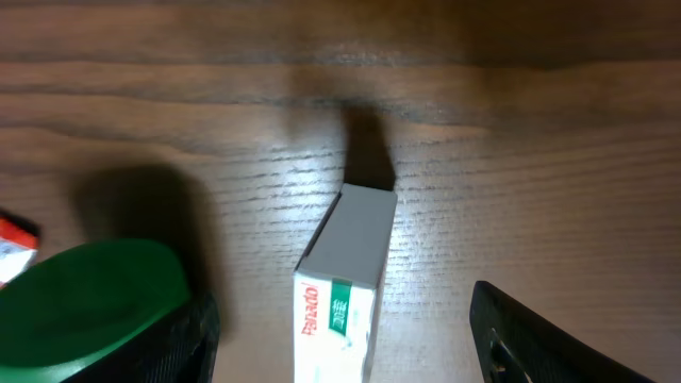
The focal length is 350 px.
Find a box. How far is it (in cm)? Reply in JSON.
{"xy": [342, 265], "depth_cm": 9.5}
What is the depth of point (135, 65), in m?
0.121
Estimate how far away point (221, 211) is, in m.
0.148
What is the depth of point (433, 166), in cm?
12.9
